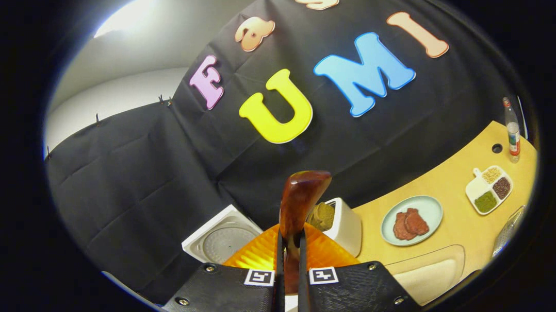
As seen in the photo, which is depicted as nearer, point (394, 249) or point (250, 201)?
point (394, 249)

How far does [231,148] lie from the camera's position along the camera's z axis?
35.60 inches

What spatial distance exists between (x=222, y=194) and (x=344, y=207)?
2.617ft

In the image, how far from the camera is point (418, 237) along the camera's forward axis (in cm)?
27.6

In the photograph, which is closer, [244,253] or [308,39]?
[244,253]

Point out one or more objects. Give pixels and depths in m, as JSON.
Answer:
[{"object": "spoon", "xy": [298, 197], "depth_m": 0.092}, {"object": "cooker", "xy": [221, 233], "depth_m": 0.396}]

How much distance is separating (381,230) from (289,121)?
1.991 ft

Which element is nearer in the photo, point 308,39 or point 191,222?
point 308,39

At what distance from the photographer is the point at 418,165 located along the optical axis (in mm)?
530

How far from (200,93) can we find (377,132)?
98.0 cm

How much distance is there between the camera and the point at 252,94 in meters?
0.748

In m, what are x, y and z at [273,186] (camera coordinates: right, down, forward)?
(-0.028, 0.188, 0.886)

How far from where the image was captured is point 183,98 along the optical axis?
97.4 centimetres

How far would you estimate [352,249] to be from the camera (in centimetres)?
37.1

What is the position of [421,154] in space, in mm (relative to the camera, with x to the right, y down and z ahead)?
(599, -6, 511)

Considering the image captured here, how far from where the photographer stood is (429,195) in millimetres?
366

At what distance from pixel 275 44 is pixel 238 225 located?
836mm

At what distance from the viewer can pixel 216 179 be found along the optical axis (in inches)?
41.40
